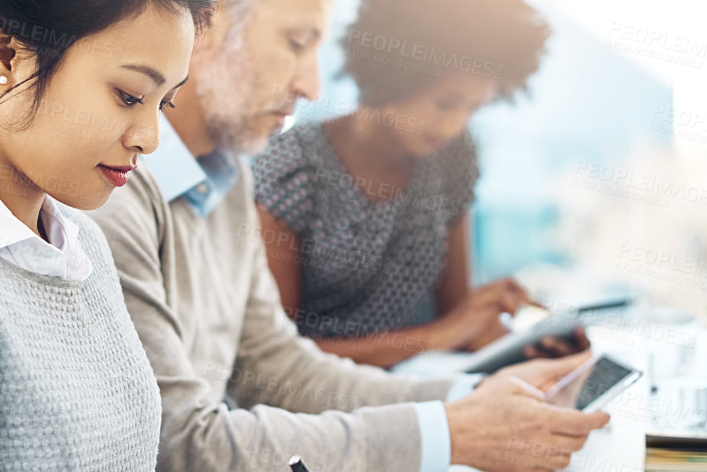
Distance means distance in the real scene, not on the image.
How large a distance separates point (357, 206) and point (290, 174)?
0.18m

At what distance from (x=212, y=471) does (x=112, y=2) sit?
1.90 feet

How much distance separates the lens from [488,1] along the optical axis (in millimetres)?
2597

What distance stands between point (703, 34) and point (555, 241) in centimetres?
97

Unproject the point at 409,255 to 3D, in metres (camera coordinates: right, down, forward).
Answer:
(0.14, 0.05, 2.42)

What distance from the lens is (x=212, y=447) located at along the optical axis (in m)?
1.18

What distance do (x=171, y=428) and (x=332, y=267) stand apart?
3.64 feet

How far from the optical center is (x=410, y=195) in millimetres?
2448

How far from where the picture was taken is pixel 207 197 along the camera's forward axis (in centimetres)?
147

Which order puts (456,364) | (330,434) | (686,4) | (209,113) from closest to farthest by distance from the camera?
(330,434)
(209,113)
(456,364)
(686,4)

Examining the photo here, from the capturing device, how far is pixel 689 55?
150 inches

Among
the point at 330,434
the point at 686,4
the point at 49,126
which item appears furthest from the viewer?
the point at 686,4

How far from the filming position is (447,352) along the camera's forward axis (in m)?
2.29

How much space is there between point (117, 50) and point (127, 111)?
0.05 m

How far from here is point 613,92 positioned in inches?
162

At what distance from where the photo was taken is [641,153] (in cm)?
404

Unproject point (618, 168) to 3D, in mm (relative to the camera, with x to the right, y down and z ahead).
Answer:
(1069, -270, 4071)

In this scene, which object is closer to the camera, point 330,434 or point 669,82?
point 330,434

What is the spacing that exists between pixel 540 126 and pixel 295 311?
2.11 metres

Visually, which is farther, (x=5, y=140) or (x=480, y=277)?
(x=480, y=277)

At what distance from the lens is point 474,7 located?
2.58 metres

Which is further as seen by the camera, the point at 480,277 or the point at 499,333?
the point at 480,277

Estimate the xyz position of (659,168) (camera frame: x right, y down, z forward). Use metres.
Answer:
(1.21, -0.26, 4.00)
